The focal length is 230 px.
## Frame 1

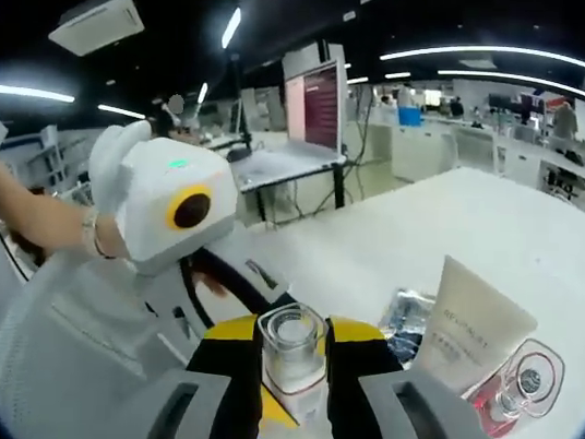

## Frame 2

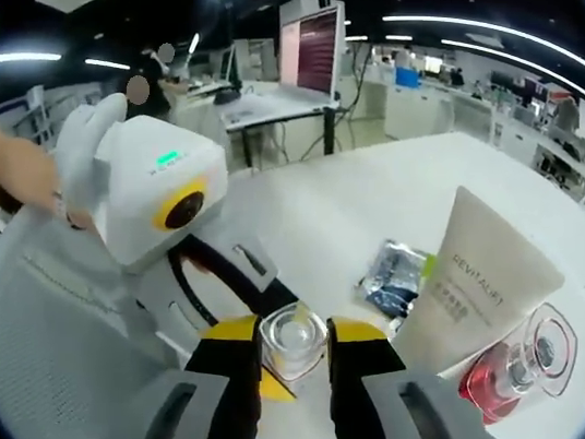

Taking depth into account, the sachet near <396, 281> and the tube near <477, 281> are 19.3 centimetres apart.
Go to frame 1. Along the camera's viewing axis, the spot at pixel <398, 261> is 37.4 centimetres out.
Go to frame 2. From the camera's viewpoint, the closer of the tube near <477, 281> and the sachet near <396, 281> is the tube.
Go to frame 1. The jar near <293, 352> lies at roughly 9.3 centimetres from the camera.
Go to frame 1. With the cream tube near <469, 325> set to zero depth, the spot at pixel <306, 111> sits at 54.5 centimetres.
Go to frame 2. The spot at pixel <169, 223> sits 8.9 centimetres from the camera.
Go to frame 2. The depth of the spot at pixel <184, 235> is 12.9 centimetres.
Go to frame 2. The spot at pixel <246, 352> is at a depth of 7.4 centimetres.
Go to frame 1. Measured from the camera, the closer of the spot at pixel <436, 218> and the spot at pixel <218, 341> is the spot at pixel <218, 341>.
